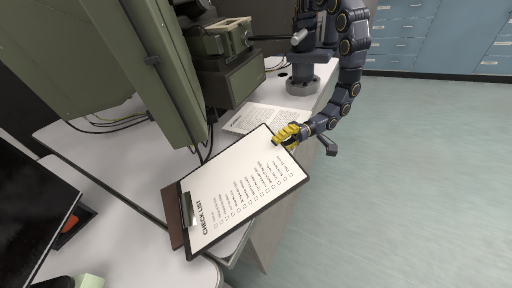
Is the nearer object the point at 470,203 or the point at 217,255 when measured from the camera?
the point at 217,255

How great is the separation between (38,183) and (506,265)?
5.919 feet

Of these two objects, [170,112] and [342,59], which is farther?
[342,59]

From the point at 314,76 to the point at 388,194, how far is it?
3.146 ft

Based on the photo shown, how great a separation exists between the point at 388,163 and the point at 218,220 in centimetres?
147.6

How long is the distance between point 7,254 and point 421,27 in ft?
9.772

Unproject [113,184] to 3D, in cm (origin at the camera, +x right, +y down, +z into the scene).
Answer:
(-48.5, 13.8, 61.3)

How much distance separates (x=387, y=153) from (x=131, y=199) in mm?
1707

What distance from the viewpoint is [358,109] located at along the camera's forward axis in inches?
76.05

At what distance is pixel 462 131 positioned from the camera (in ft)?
4.941

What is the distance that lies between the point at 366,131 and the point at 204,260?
1.749 metres

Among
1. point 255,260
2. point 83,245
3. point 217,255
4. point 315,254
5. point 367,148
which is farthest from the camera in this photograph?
point 367,148

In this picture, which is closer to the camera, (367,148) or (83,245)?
(83,245)

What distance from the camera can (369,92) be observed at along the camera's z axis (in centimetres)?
213.8

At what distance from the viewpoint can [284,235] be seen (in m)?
1.118

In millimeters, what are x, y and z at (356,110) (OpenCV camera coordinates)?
(1074, -358, 1924)

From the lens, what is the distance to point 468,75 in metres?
1.972

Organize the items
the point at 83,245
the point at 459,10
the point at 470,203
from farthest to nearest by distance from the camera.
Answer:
the point at 459,10, the point at 470,203, the point at 83,245

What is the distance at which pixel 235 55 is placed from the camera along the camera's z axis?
0.685 metres

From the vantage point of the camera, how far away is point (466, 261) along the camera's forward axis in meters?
0.903

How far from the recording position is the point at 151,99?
1.295ft

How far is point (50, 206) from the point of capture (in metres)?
0.381

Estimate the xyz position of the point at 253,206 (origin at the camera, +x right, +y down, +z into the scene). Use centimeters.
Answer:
(-0.5, 13.6, 39.2)
